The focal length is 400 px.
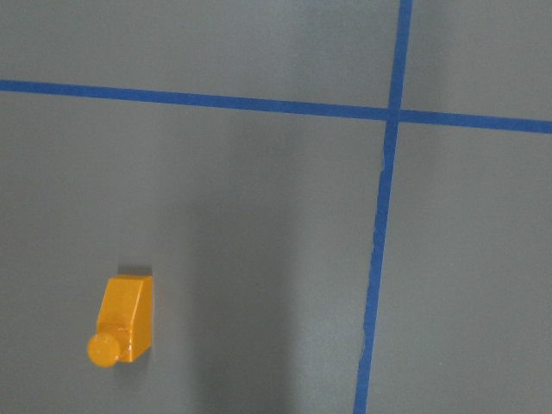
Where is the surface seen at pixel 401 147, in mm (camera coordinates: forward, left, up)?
(332, -104, 48)

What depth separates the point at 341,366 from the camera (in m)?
0.343

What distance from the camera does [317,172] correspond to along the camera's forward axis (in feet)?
1.113

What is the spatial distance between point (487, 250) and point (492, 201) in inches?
1.60

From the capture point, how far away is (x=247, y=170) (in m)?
0.345

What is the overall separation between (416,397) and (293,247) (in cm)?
16.4

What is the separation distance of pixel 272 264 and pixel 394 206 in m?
0.115

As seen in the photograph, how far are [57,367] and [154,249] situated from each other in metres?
0.145

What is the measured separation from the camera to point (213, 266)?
350 millimetres

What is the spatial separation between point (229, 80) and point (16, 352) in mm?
317

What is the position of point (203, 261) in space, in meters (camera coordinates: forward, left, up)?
(0.351, 0.064, -0.049)

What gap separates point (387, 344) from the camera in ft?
1.112

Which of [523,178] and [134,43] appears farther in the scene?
[134,43]

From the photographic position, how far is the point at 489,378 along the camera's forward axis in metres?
0.332

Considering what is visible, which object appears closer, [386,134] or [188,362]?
[386,134]

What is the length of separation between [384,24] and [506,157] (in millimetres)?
148

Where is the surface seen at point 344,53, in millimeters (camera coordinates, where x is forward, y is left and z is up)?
(334, -56, 127)

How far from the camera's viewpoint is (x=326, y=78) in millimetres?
336

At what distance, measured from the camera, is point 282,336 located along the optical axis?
0.347m

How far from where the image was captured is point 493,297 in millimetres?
330

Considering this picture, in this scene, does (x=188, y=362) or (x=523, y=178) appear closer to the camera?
(x=523, y=178)
